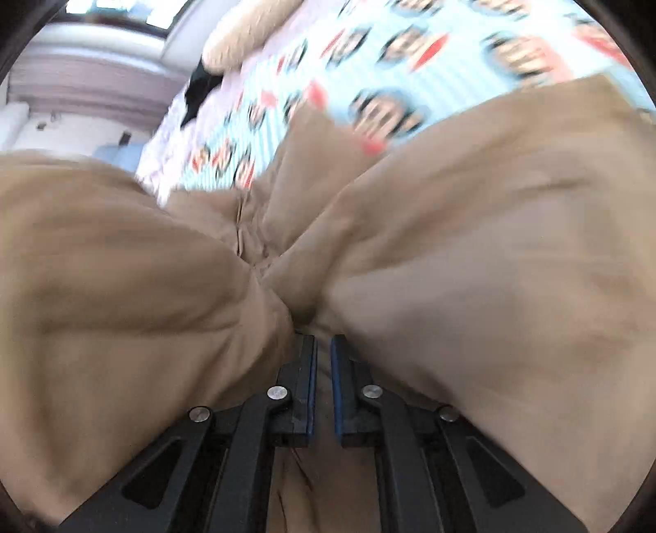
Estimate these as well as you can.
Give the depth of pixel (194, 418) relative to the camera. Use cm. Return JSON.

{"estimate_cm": 6.2}

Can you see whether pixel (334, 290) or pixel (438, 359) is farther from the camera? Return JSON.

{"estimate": "pixel (334, 290)"}

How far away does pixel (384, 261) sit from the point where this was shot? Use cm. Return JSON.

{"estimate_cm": 11.5}

